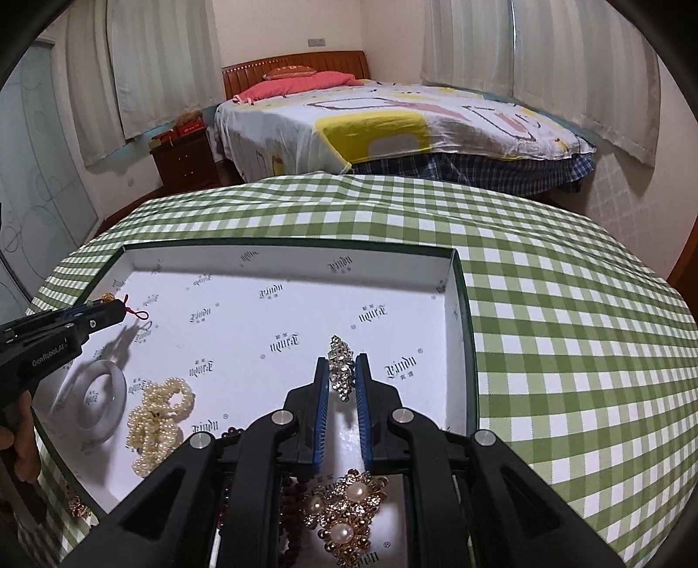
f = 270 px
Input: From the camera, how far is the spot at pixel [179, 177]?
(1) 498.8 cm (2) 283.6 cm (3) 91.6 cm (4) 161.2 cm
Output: (4) 161.2 cm
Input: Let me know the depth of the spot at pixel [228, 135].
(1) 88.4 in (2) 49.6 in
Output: (2) 49.6 in
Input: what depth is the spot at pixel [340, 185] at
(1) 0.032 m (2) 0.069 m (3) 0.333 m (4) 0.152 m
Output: (3) 0.333 m
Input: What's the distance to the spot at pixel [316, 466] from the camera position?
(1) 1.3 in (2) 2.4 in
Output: (2) 2.4 in
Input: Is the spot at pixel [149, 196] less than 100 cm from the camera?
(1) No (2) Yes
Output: (1) No
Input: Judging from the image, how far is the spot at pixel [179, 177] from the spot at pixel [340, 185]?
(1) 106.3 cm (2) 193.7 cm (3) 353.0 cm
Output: (2) 193.7 cm
